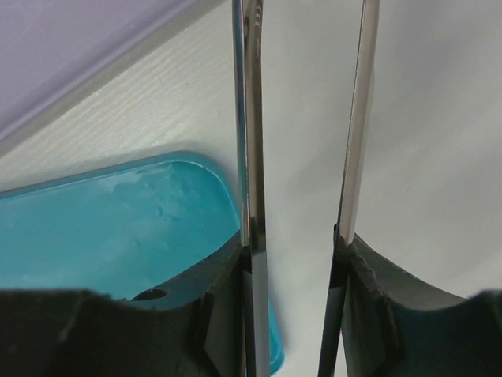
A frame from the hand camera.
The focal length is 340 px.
Question: Please check if the fingers are aligned to the purple tray seen at (x=43, y=43) within 2 inches. (Y/N)
Answer: N

Question: Need depth of the purple tray seen at (x=43, y=43) from the camera. In inches, please. Number only.
Answer: 5.5

